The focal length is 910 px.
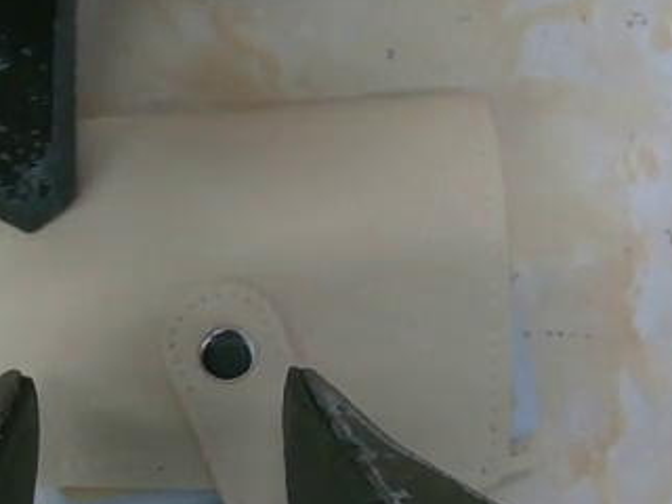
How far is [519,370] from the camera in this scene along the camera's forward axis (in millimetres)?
195

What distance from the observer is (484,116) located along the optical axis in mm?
185

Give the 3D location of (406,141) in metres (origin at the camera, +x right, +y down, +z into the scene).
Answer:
(0.013, -0.021, 0.179)

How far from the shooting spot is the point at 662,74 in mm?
207

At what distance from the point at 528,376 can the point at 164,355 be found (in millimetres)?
77

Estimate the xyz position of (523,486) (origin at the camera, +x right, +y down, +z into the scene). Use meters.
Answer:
(0.038, 0.049, 0.197)

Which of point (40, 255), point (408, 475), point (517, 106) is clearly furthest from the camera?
point (517, 106)

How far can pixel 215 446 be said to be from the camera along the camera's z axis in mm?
166

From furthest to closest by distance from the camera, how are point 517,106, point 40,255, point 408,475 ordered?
1. point 517,106
2. point 40,255
3. point 408,475

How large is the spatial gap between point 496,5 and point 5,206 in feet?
0.364

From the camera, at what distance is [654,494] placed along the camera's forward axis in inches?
8.00

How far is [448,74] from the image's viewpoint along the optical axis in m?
0.196

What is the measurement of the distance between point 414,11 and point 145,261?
3.10 inches

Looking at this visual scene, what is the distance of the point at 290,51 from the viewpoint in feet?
0.616

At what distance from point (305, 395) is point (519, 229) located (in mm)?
81

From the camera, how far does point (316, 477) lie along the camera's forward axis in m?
0.120

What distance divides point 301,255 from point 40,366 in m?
0.052

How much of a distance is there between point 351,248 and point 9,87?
0.226ft

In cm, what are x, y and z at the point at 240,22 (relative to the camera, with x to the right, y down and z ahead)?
(-2.0, -4.7, 18.6)

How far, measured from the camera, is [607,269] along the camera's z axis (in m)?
0.202

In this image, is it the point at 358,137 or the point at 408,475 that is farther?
the point at 358,137

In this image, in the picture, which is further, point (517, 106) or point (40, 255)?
point (517, 106)
